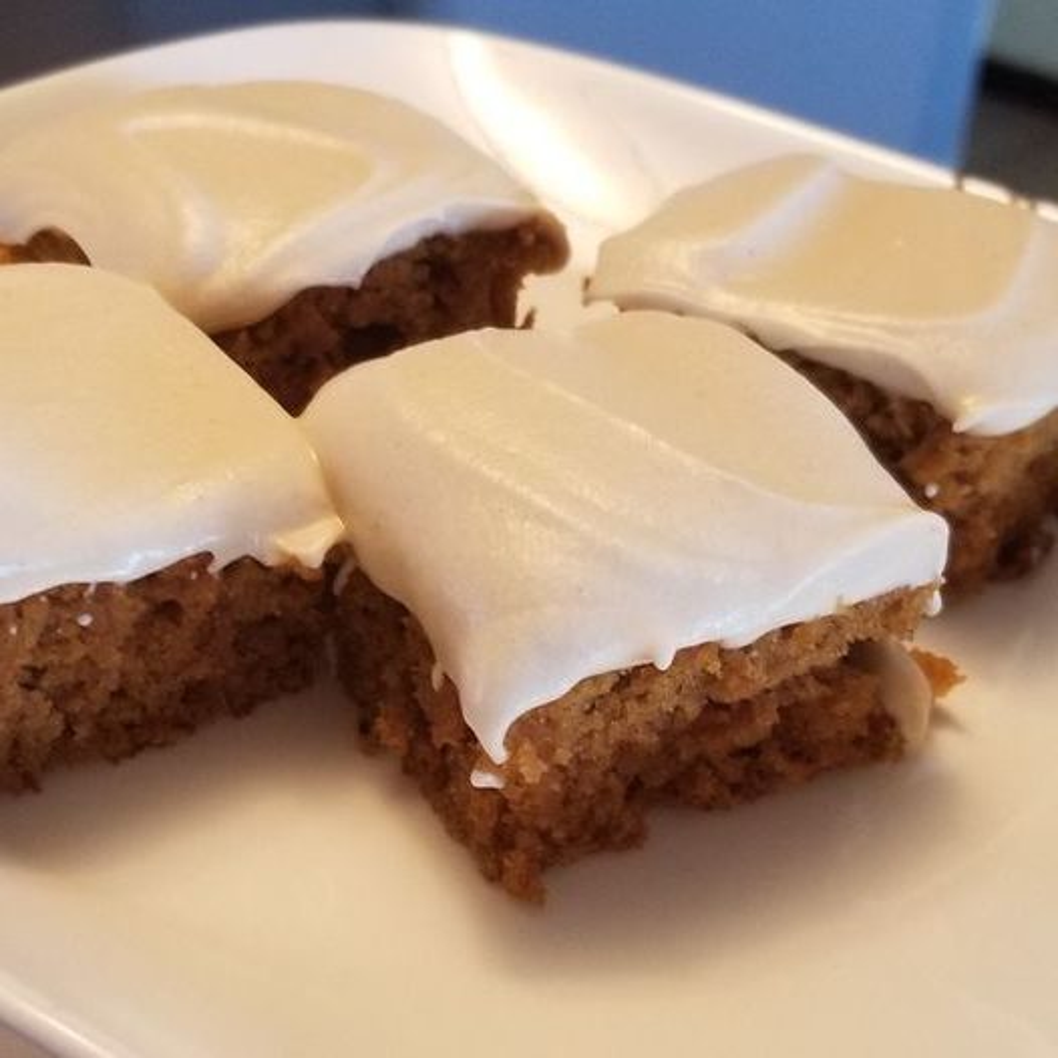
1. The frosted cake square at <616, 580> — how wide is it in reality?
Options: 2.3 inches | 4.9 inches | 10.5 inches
2.3 inches
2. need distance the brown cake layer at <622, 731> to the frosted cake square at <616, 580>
0.7 inches
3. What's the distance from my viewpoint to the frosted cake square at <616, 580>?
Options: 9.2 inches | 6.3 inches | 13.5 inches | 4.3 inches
9.2 inches
